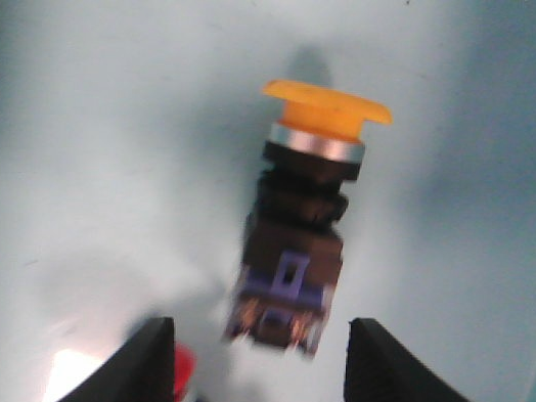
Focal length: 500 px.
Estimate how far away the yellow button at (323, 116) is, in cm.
12.8
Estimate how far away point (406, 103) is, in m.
0.183
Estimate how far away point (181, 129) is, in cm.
18.2
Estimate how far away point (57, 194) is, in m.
0.185
